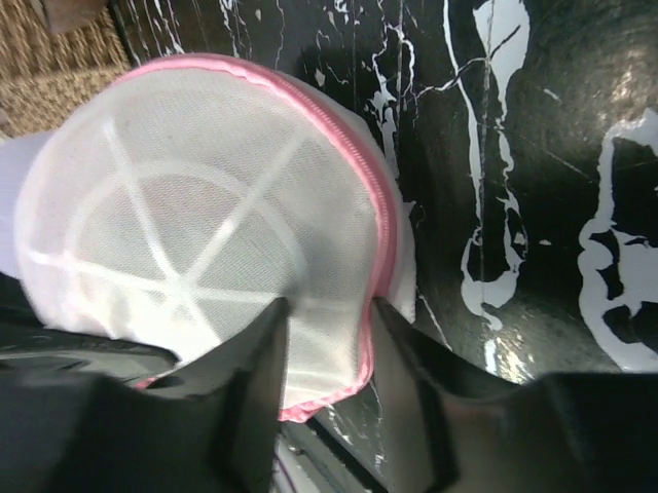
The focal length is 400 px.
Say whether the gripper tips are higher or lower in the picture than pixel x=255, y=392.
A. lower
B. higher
B
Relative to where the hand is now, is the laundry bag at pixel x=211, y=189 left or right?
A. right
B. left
B
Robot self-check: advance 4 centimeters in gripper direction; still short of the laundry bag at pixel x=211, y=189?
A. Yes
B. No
B
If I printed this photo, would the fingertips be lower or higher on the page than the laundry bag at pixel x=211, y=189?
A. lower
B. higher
A
